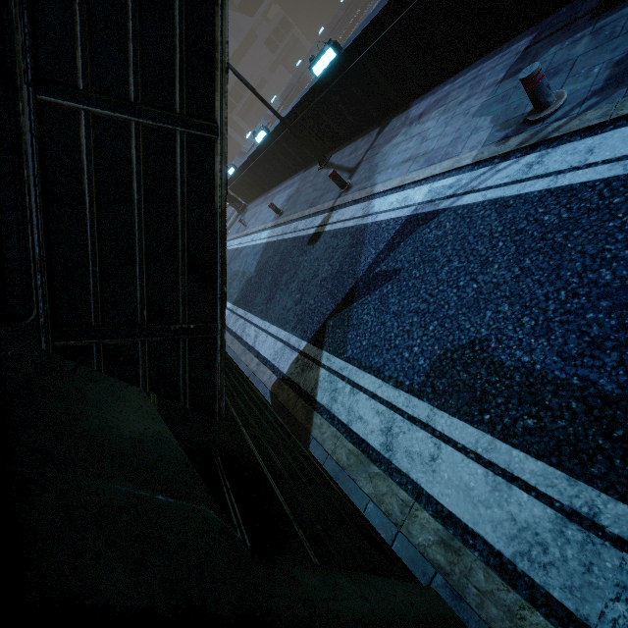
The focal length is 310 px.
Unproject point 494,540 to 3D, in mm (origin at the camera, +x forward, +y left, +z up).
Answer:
(2299, -1318, -1656)

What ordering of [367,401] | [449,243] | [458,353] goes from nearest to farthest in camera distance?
[458,353], [367,401], [449,243]

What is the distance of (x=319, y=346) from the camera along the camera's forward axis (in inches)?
213

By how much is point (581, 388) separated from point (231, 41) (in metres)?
78.9

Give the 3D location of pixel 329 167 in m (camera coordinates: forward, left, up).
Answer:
(11.07, -0.54, 5.17)

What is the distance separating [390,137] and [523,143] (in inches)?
181

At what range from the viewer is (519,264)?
3307 mm

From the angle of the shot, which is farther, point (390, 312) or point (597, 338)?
point (390, 312)

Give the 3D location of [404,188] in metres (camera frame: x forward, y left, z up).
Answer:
(6.12, -1.77, 2.44)

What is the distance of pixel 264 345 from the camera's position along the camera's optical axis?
23.6 feet

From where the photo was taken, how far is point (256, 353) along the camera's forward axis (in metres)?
7.34

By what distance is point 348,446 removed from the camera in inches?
147

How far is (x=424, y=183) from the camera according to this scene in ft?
18.7

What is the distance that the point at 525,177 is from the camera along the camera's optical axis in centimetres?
389

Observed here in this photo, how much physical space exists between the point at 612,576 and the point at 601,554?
0.32ft

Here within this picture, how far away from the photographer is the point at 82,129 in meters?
0.98

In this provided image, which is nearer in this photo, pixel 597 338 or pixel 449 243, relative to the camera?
pixel 597 338

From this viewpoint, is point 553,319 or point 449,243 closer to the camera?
point 553,319

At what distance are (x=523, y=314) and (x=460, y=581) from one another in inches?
89.1

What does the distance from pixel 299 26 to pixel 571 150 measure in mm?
94348

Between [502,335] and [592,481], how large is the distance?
52.2 inches

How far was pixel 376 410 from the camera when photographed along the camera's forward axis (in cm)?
372

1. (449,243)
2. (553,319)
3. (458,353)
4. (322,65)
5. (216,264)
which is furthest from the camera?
(322,65)
